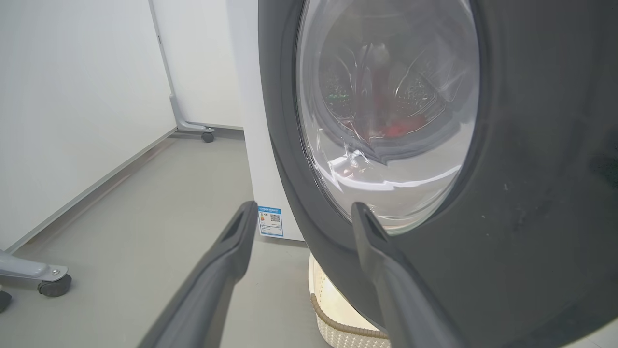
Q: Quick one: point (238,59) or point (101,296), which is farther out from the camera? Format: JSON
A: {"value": "point (101,296)"}
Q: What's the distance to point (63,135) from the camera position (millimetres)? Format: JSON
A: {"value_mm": 708}
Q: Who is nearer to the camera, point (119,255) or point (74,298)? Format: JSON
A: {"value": "point (74,298)"}
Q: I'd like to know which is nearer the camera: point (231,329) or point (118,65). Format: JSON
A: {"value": "point (231,329)"}
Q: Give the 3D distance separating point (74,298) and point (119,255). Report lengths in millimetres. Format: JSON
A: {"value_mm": 132}
